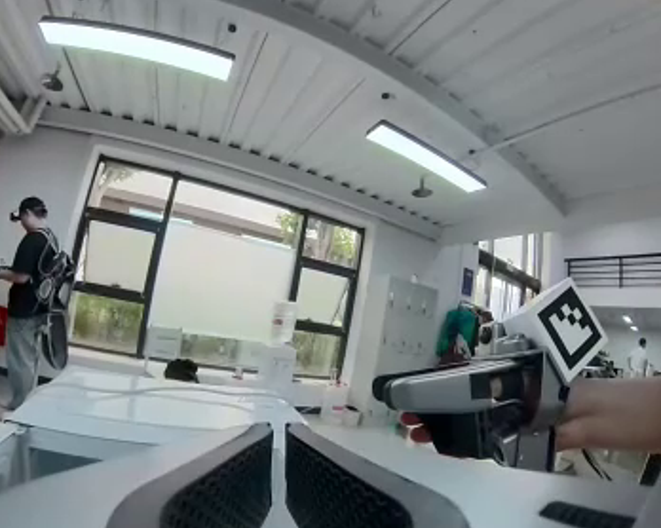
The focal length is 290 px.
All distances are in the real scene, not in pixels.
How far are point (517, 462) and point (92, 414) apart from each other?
48.7 cm

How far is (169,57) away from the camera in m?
1.34

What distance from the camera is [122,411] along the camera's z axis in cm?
32.0

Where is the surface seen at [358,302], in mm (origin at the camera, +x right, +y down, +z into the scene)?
(390, 541, 4013)

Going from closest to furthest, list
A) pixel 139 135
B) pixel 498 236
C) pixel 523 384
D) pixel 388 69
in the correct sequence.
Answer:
pixel 523 384 → pixel 388 69 → pixel 139 135 → pixel 498 236

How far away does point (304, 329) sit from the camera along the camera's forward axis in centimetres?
378.4

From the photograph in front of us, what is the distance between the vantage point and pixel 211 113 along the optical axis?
2426 mm

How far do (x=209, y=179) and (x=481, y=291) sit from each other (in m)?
5.04

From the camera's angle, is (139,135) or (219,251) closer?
(139,135)

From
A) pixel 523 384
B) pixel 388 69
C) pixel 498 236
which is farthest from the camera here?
pixel 498 236

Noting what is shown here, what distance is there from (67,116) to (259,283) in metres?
2.99

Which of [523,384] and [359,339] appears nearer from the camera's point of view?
[523,384]

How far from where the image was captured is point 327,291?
3.97 m

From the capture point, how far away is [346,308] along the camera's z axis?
160.81 inches

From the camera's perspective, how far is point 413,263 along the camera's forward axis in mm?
4375

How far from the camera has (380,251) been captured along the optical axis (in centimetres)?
410.0

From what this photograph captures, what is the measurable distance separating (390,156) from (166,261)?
8.928 ft

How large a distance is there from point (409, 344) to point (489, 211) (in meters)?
2.07

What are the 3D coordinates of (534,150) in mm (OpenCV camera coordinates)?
(1833, -1009, 2293)

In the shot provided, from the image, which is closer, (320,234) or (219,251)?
(219,251)

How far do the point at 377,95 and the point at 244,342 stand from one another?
2.99 meters

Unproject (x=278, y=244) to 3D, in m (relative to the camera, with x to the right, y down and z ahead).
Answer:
(-0.665, -0.262, 3.643)

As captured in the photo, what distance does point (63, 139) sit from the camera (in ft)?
7.21
